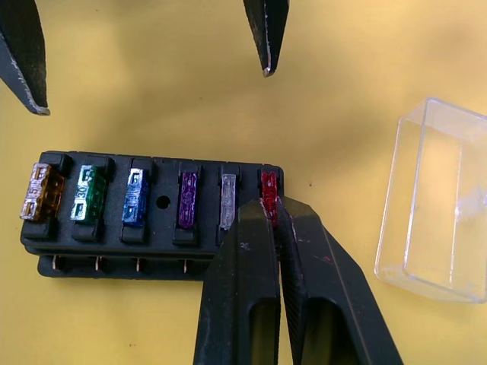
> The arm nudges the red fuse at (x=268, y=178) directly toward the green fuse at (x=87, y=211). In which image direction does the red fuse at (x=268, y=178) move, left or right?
left
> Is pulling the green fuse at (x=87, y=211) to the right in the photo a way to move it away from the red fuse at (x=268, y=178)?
no
